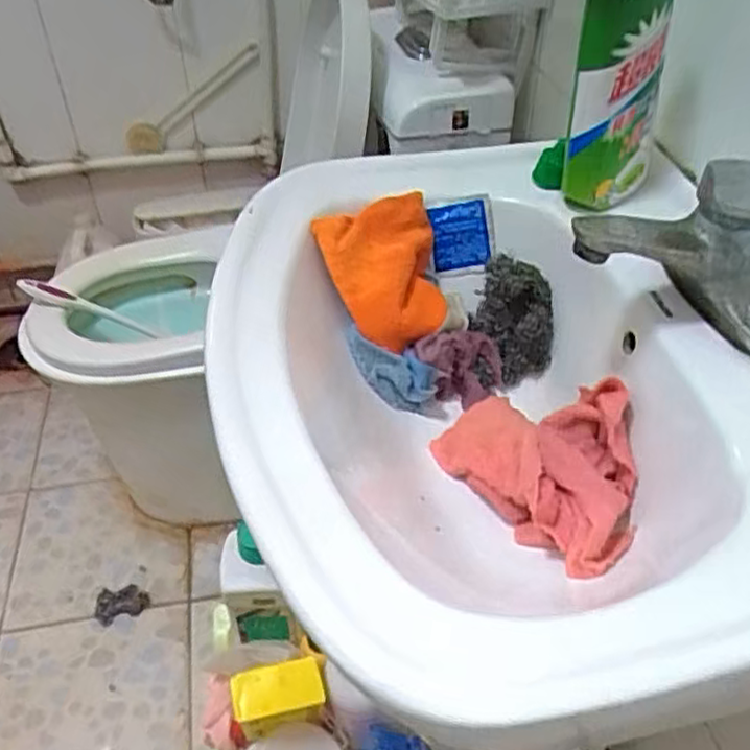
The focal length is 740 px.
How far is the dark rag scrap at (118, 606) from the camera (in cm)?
123.5
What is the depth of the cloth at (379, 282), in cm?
61.4
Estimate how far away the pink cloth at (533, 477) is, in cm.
53.4
